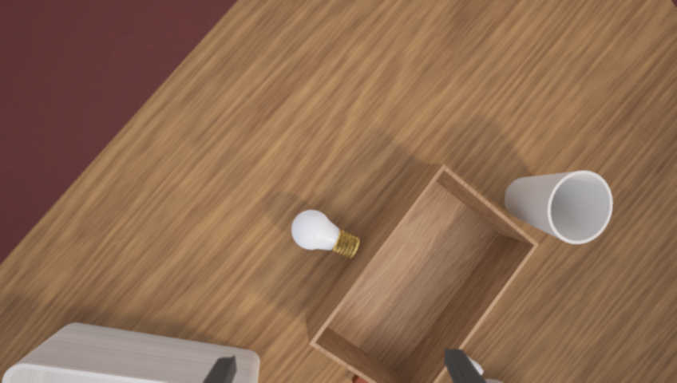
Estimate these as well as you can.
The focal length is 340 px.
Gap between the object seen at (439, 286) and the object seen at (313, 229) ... 5 mm
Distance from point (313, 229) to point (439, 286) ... 187 mm
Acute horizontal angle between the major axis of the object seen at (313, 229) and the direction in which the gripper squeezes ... 27°
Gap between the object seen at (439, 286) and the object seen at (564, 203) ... 16 mm
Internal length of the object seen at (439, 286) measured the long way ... 219 mm
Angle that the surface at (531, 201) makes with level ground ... 82°
